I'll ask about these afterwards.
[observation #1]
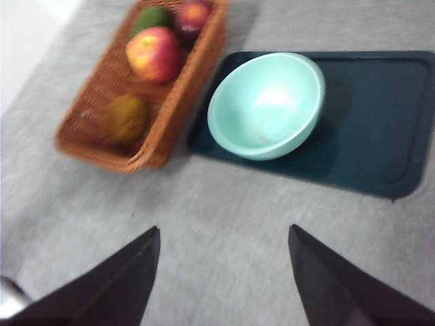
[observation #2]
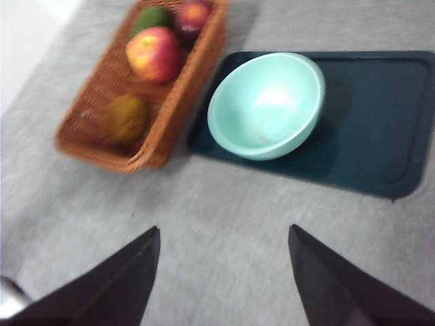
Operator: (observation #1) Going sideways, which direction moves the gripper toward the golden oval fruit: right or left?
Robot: left
